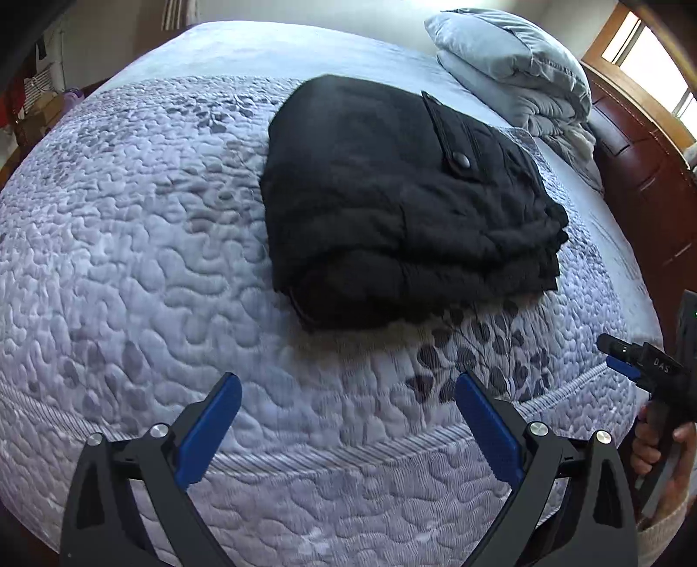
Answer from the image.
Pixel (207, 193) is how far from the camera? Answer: About 21.9 centimetres from the camera.
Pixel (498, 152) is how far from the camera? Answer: About 23.7 centimetres from the camera.
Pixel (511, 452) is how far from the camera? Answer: About 6.2 centimetres from the camera.
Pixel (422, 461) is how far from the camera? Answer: About 17.3 centimetres from the camera.
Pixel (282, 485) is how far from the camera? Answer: About 14.1 centimetres from the camera.
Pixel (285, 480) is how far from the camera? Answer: About 14.3 centimetres from the camera.
